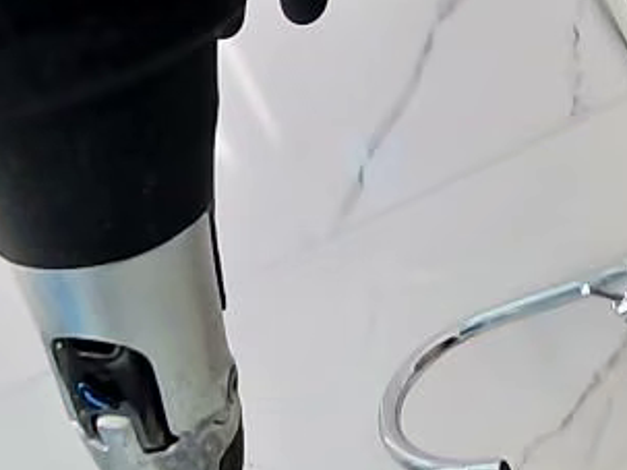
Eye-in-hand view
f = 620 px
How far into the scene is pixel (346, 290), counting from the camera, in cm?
58.2
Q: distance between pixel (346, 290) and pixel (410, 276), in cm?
5.6
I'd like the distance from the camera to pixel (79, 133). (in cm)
4.7
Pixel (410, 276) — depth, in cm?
57.7
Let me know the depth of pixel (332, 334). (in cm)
59.0
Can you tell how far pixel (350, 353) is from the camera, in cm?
59.3
